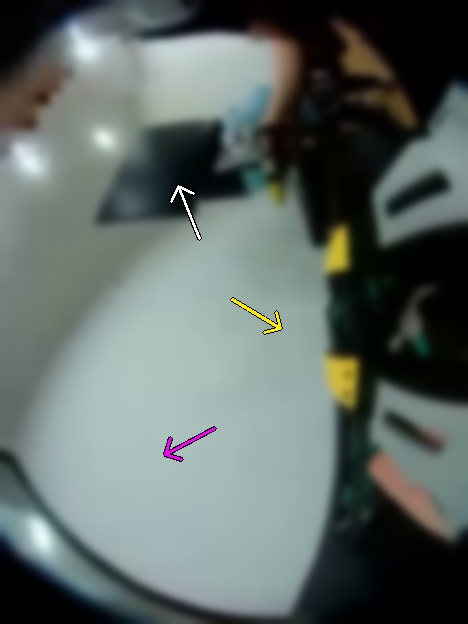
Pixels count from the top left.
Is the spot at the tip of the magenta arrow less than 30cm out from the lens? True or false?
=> False
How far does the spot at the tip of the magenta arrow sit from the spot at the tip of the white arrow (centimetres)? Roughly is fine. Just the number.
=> 89
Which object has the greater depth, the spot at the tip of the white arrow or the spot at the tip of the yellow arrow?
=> spot at the tip of the yellow arrow
